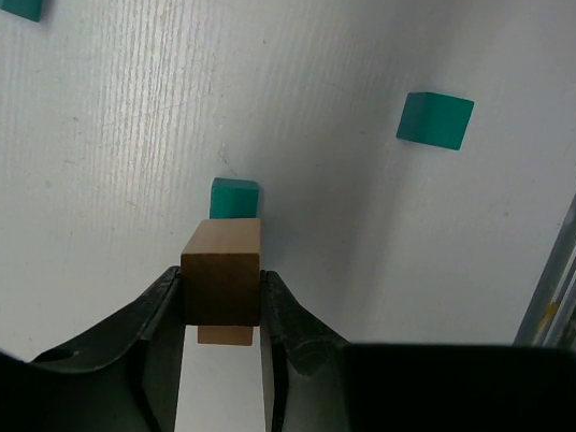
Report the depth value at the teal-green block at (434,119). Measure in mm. 209
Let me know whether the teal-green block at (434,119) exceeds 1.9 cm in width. Yes
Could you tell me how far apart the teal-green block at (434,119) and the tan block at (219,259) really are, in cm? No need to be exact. 15
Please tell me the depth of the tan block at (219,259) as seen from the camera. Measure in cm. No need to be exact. 13
